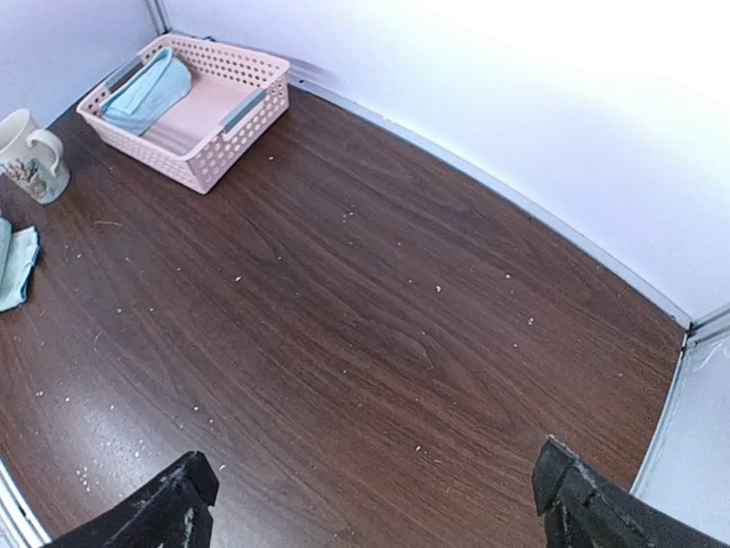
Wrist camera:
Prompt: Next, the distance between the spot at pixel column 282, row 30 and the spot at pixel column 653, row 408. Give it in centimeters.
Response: The distance is about 75.5 centimeters.

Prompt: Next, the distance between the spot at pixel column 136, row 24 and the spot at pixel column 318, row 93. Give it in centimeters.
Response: The distance is about 53.6 centimeters.

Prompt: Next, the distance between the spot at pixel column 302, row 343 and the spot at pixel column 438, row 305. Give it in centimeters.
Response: The distance is about 15.0 centimeters.

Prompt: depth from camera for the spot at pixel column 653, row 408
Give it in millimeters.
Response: I'd estimate 365 millimeters.

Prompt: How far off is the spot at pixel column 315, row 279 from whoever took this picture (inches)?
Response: 16.7 inches from the camera.

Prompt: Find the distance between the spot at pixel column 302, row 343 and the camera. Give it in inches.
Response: 15.5 inches from the camera.

